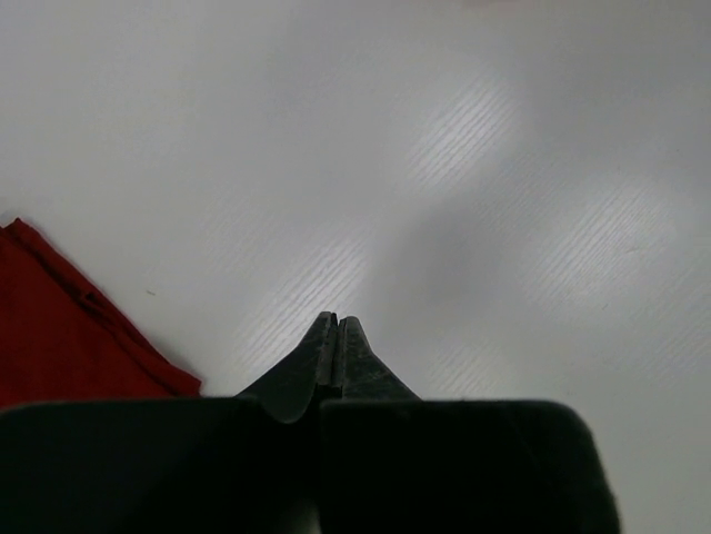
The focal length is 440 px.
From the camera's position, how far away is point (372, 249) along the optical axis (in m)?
0.299

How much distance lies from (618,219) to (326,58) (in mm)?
226

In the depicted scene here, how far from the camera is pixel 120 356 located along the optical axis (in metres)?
0.284

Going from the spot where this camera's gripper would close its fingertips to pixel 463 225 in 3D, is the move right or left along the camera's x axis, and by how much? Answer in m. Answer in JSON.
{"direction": "right", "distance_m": 0.077}

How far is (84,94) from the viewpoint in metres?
0.306

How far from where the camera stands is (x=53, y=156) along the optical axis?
0.308m

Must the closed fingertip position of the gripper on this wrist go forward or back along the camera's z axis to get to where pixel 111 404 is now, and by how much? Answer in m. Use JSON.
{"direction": "back", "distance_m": 0.115}

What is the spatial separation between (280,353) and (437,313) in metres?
0.112

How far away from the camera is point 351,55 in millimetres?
296

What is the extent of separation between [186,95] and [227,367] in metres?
0.193

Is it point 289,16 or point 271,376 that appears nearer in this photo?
point 271,376

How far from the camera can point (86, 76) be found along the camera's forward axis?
12.03 inches

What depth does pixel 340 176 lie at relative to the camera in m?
0.298

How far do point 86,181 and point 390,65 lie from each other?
23.0cm

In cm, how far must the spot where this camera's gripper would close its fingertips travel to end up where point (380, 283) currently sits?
15.1

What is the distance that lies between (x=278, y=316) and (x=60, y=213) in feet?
0.572

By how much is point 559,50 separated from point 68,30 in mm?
342

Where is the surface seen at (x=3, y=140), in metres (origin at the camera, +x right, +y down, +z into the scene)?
(-0.255, -0.095, 0.310)

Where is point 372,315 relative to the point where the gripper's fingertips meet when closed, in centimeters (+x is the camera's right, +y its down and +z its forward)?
(1.6, 1.3, 15.0)

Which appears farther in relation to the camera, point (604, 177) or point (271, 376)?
point (604, 177)

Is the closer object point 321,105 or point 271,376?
point 271,376

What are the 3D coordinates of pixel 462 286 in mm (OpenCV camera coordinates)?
(71, 9, 296)

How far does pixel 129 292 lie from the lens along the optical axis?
30.8 cm

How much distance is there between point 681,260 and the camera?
0.289m

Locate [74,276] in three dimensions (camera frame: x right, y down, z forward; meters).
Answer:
(-0.200, 0.002, 0.304)
